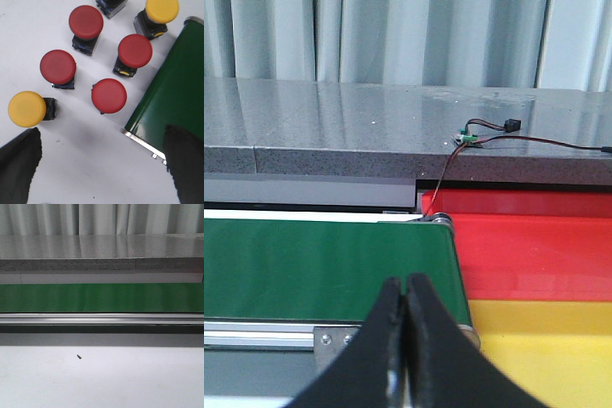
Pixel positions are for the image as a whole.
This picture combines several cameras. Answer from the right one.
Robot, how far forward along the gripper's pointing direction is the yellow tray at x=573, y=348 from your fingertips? Looks like 20 cm.
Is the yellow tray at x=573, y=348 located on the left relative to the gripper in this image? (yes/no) No
